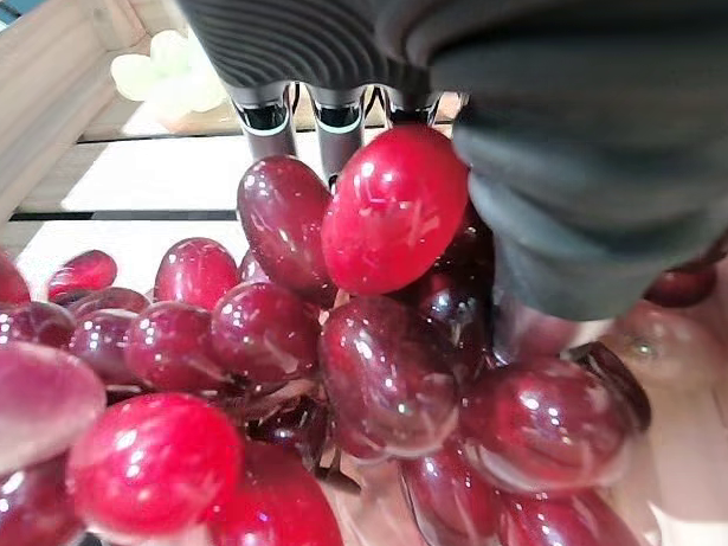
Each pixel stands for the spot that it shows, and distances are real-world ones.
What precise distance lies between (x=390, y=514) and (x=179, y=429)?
6.8 centimetres

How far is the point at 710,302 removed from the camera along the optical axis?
109 millimetres

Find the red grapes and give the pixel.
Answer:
(371, 345)

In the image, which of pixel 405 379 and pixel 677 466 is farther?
pixel 677 466

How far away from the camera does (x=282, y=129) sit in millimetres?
118

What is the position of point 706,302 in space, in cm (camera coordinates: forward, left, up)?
(11.0, -10.1, -0.9)

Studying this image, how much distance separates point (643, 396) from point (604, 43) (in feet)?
0.343

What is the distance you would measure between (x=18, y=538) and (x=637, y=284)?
0.113 m

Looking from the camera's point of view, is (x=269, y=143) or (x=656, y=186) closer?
(x=656, y=186)

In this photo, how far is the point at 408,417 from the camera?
0.070m

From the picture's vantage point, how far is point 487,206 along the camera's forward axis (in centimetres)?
6.5

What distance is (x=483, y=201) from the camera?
2.59 inches

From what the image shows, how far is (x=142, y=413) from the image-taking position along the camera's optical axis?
0.219 feet

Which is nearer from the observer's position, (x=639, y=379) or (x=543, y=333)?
(x=543, y=333)

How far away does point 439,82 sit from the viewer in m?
0.061

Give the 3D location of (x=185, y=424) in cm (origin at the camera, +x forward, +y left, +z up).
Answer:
(6.6, 3.2, -2.7)

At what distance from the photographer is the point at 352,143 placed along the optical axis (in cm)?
12.7

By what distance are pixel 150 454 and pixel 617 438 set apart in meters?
0.082
